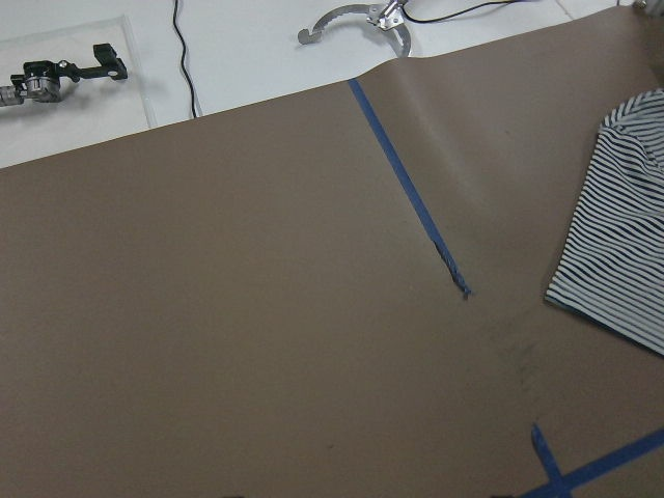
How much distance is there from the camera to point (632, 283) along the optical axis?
1.349ft

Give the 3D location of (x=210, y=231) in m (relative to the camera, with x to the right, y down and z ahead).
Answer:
(-0.106, -0.017, 0.418)

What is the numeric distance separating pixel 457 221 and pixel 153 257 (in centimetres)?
26.5

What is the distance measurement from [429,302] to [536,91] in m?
0.272

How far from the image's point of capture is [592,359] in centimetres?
38.1

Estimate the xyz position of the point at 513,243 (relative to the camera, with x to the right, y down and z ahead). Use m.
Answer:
(0.159, -0.008, 0.425)

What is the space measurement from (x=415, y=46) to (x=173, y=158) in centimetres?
40.4

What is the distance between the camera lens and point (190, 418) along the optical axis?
35.0 centimetres

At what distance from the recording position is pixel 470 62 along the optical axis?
0.520 m

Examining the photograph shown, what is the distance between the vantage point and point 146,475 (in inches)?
13.08

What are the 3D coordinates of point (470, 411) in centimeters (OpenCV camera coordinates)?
(10.3, 11.9, 36.0)

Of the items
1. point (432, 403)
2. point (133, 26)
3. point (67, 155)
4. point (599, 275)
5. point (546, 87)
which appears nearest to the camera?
point (432, 403)

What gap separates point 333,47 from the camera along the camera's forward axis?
66.6cm

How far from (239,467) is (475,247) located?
259mm

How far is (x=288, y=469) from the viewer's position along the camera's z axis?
0.338 metres

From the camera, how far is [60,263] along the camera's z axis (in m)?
0.400

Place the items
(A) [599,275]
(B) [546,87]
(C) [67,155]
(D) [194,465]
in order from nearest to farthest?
1. (D) [194,465]
2. (A) [599,275]
3. (C) [67,155]
4. (B) [546,87]

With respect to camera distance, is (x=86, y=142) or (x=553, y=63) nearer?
(x=553, y=63)

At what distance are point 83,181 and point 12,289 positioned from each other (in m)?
0.111

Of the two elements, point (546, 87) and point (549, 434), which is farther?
point (546, 87)

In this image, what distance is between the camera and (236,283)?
398mm

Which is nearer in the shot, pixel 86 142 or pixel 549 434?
pixel 549 434

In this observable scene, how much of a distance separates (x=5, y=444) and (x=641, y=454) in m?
0.456
